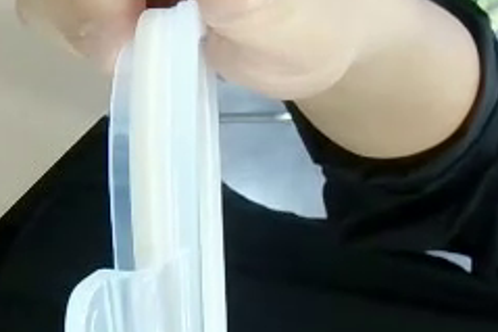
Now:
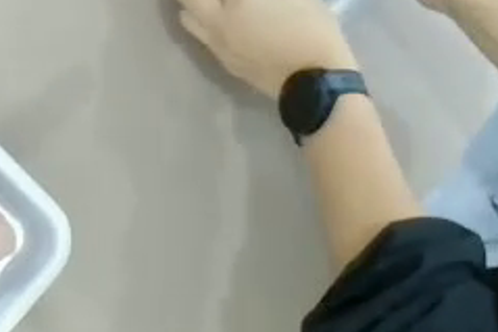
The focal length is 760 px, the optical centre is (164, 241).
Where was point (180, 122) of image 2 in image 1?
out of view
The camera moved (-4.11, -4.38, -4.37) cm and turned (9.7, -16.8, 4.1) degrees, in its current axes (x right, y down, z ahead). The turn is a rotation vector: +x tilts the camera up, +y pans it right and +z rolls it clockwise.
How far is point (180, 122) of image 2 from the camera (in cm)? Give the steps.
Match in image 1: out of view, so can't triangulate
Depth by eye ≈ 57.2 cm
